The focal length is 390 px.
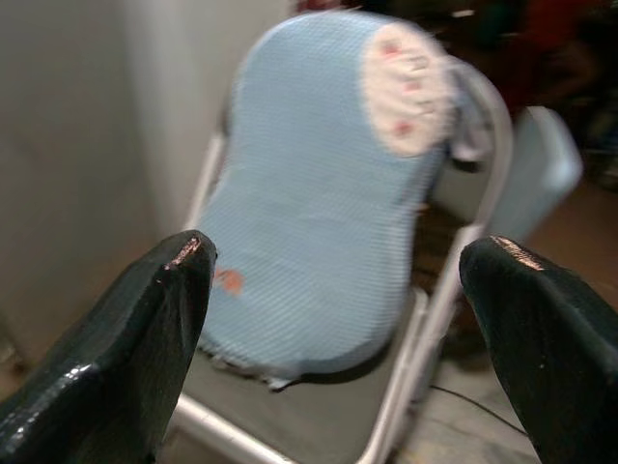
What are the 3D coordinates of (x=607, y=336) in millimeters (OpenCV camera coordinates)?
(46, 17, 60)

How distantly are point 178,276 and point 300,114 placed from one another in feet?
1.443

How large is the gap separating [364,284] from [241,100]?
0.935ft

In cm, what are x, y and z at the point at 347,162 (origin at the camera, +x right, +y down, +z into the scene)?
(4.6, -7.7, 46.8)

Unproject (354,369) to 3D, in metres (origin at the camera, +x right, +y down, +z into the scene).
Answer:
(0.059, 0.183, 0.503)

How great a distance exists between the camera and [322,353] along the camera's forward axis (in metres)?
0.443

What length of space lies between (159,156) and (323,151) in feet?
1.675

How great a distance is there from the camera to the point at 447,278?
1.728 ft

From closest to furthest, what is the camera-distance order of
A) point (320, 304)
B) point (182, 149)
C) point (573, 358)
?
point (573, 358) < point (320, 304) < point (182, 149)

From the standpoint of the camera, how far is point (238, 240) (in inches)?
18.68

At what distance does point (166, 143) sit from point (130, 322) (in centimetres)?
84.2

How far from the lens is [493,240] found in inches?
3.68

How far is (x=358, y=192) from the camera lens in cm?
45.7

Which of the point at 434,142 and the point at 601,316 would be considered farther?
the point at 434,142

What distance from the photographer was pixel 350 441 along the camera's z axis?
434 mm

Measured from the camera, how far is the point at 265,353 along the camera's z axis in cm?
44.5

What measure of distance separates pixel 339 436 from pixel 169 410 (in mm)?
412

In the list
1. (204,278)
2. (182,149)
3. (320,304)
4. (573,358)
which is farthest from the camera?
(182,149)

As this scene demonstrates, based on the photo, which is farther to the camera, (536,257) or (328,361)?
(328,361)

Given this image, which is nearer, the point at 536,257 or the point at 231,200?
the point at 536,257

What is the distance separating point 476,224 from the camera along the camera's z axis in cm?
51.0

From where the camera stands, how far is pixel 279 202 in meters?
0.476

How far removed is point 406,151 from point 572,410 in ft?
1.388
